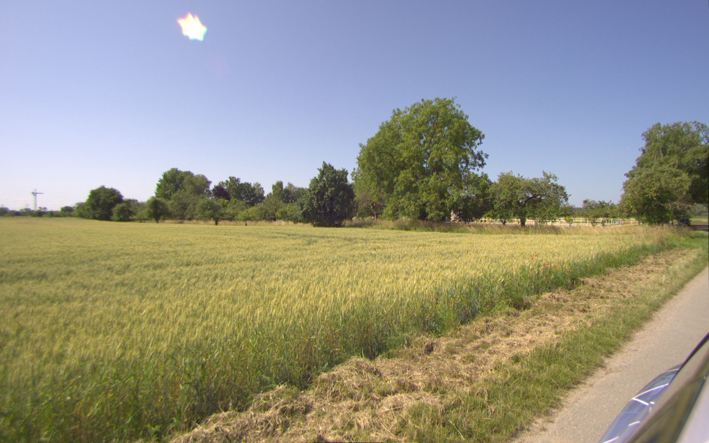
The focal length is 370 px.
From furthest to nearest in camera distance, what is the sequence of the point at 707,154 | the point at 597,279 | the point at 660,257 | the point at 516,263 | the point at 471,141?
the point at 707,154, the point at 471,141, the point at 660,257, the point at 597,279, the point at 516,263

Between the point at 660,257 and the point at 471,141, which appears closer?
the point at 660,257

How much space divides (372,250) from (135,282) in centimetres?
725

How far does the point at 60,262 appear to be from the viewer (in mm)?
10907

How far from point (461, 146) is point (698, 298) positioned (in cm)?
3725

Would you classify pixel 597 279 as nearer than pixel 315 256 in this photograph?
Yes

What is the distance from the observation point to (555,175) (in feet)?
111

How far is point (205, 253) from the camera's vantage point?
13.1 m

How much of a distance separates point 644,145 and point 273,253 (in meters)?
61.6

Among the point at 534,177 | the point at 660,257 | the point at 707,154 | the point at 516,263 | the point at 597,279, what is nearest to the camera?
the point at 516,263

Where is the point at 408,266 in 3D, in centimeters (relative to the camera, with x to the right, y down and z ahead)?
(124, 100, 770)

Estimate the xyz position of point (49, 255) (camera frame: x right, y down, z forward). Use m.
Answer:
(-10.62, 1.29, 12.97)

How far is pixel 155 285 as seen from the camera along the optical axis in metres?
6.95

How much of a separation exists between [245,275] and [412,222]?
3065 cm

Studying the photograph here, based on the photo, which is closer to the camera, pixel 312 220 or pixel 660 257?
pixel 660 257

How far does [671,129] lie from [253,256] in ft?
203

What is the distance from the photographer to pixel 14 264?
10181mm

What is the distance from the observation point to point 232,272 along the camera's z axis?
760cm

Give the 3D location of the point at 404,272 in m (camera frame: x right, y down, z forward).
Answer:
(1.04, 1.00, 6.97)

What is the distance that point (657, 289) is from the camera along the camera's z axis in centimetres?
740

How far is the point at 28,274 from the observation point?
856 cm

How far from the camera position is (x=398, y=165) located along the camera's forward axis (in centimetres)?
4397

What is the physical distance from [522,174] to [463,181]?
5439mm
